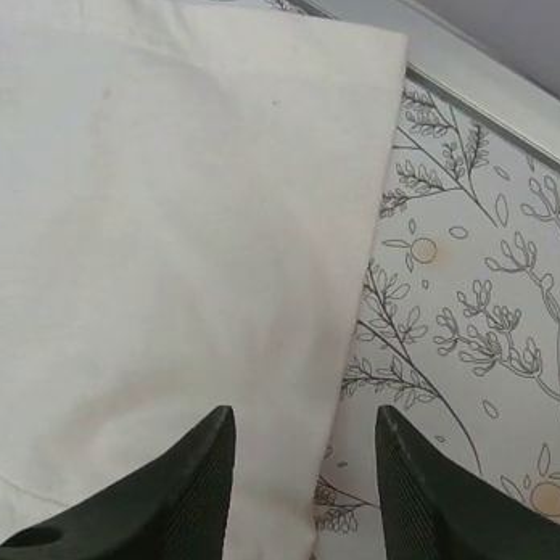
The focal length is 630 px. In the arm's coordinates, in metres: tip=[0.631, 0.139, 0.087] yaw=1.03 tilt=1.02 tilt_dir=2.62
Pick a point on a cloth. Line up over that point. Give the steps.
Cloth: at (86, 206)
Going straight down, the gripper lands at: (314, 423)
Offset right in the image ≈ -0.083 m
Offset up in the image ≈ 0.077 m
Image right, in the arm's axes = (cos(yaw), sin(yaw)) = (cos(1.03), sin(1.03)) = (0.515, 0.857)
Image up, in the arm's axes = (-sin(yaw), cos(yaw)) = (-0.857, 0.515)
Move = offset right × image right + offset up × image up = -0.083 × (0.515, 0.857) + 0.077 × (-0.857, 0.515) = (-0.109, -0.031) m
New position = tip + move = (0.631, 0.139) + (-0.109, -0.031) = (0.522, 0.108) m
Length of the move = √((-0.109)² + (-0.031)²) = 0.113 m
Already lined up (within 0.02 m)? 0.113 ≥ 0.02, so no
